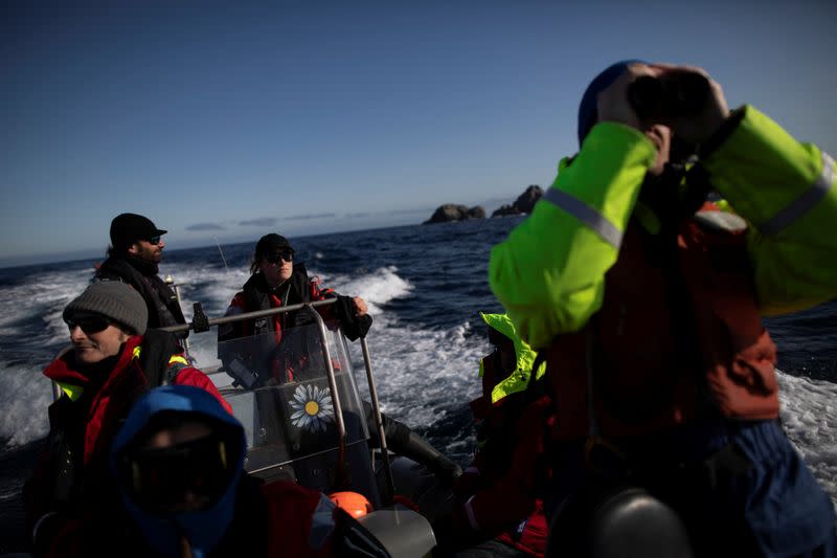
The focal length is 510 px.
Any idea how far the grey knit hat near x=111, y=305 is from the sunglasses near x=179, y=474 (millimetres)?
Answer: Approximately 649 millimeters.
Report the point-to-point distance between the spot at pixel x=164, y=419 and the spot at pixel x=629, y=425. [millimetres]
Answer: roughly 782 millimeters
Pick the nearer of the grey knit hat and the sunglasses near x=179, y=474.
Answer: Pretty sure it's the sunglasses.
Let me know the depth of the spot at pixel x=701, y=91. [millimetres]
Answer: Estimated at 717 millimeters.
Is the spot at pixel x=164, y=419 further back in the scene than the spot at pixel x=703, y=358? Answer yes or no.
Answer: Yes
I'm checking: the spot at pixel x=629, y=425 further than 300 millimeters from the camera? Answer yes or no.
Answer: Yes
